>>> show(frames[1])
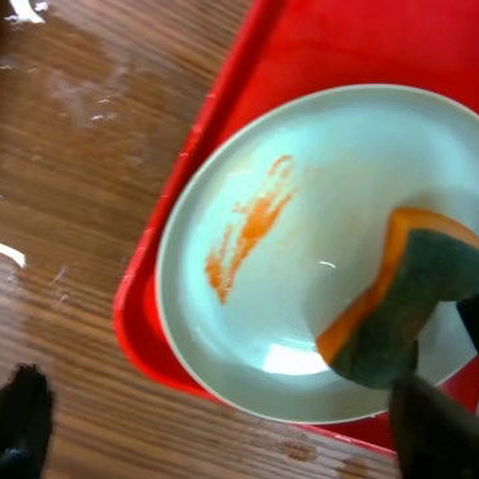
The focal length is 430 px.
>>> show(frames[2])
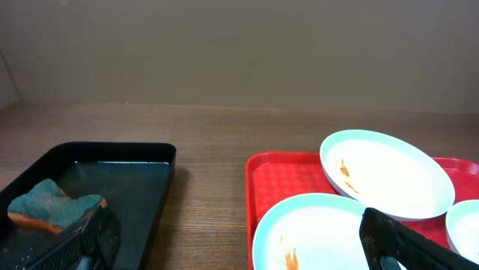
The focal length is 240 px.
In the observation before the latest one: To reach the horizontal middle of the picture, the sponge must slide left.
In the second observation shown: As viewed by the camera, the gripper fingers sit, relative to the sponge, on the right.
